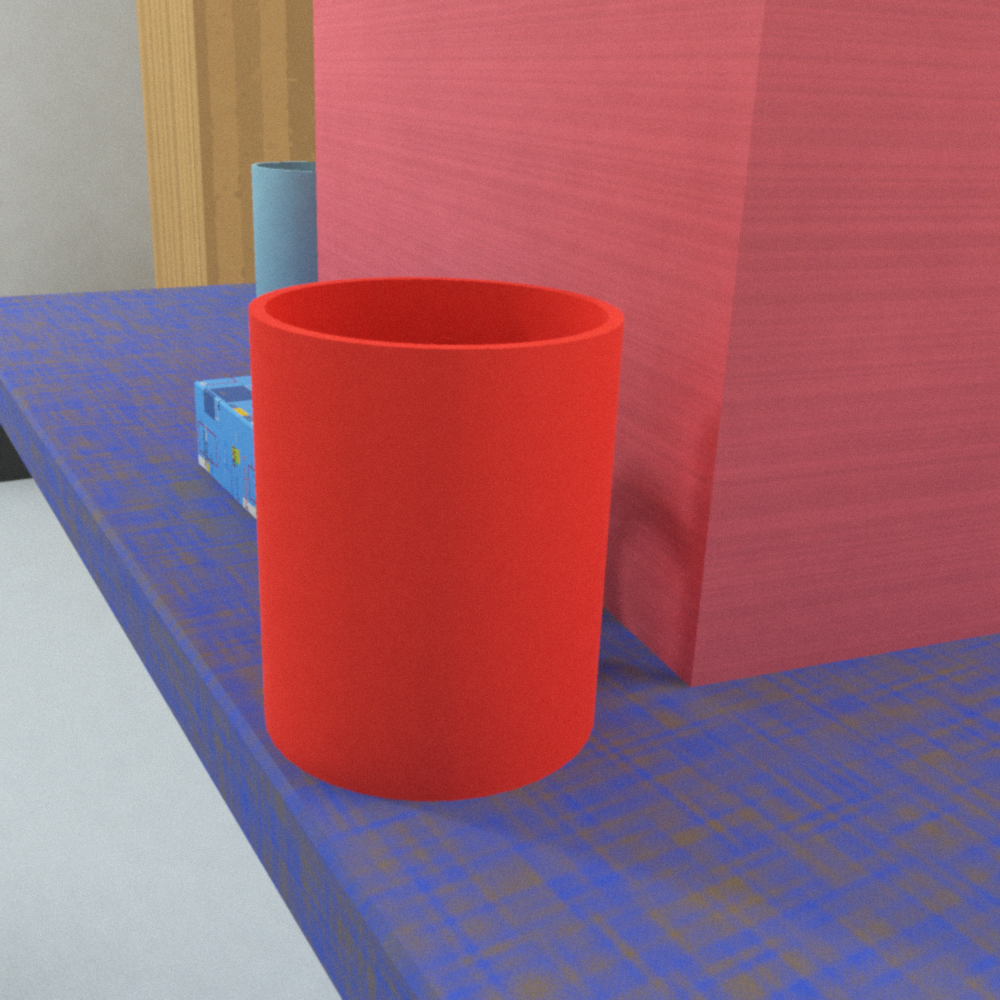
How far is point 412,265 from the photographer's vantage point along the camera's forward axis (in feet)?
1.42

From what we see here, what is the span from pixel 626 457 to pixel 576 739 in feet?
0.26

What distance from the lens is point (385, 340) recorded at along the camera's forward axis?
0.26 metres

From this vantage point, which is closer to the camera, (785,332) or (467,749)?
(467,749)

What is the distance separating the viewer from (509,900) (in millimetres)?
194

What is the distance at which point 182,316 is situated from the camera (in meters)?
0.64

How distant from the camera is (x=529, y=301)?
0.820 ft

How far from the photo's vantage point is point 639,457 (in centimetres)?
27.8

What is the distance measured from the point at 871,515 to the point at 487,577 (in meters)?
0.11

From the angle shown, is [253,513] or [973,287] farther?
[253,513]

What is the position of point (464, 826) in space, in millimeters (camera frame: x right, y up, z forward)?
(-7, -61, 212)

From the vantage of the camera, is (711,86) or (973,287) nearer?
(711,86)

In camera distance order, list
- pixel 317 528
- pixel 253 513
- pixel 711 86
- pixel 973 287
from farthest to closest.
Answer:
pixel 253 513 > pixel 973 287 > pixel 711 86 > pixel 317 528

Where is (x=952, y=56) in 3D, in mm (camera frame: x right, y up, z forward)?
(93, 92, 233)

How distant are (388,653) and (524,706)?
3.0cm

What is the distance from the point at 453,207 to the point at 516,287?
145 mm

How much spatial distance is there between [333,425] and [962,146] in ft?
0.49

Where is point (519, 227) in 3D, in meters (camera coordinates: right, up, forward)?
(0.006, 0.080, 0.333)

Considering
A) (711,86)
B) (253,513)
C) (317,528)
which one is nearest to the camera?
(317,528)

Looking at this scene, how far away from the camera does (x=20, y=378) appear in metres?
0.50

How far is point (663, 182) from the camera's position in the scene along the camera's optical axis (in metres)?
0.26

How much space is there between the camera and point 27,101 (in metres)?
2.43

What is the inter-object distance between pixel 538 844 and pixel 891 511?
0.12 meters
